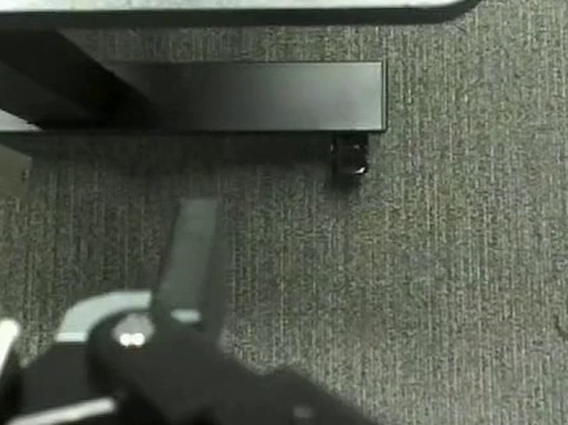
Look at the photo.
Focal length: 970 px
in the picture how much farther away pixel [210, 101] is than pixel [202, 294]
Answer in metres. Use a full sentence.
Taking pixel [202, 294] as the reference, pixel [210, 101] is farther away by 0.879 metres.
Checking: how far is pixel [544, 194] from pixel [202, 294] (metres)? Tell me briefly.
Straight-line distance, pixel [544, 194] to pixel [202, 294]: 0.938 metres.
From the viewpoint of this shot, is pixel [506, 55] under 0.4 metres away?
no
